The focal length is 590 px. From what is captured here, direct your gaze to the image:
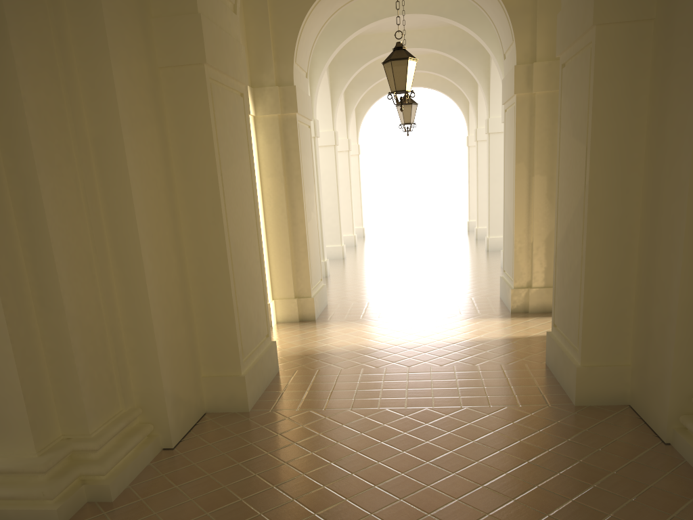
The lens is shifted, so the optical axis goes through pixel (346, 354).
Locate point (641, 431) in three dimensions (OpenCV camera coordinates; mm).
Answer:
(2725, 712, 5479)

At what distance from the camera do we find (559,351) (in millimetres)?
6812

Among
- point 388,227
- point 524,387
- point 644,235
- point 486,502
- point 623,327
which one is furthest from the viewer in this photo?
point 388,227

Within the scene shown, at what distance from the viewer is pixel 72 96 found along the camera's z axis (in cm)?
480

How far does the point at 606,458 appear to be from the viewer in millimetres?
5026

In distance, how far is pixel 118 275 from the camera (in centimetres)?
535

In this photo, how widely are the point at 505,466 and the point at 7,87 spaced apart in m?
4.78

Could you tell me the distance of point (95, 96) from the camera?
4.93 m

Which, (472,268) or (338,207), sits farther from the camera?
(338,207)

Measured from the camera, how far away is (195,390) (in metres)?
6.39

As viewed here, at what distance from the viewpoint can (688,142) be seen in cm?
458

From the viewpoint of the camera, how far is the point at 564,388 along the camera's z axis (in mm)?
6635

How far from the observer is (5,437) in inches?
184

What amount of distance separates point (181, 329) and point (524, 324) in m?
5.78

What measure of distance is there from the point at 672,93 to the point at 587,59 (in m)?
0.99

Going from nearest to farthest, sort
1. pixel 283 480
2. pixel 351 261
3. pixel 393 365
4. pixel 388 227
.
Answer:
pixel 283 480 < pixel 393 365 < pixel 351 261 < pixel 388 227

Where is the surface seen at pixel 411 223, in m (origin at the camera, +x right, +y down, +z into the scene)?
(3.66, -7.43, 33.52)

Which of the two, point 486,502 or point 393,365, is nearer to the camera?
point 486,502

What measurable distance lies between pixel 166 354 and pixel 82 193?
1.61 m

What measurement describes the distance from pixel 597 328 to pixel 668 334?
3.11 ft

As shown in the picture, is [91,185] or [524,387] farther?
[524,387]

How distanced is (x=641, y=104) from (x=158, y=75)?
14.8ft

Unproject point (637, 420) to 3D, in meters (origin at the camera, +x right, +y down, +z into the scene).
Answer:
(2.81, 0.63, 5.73)
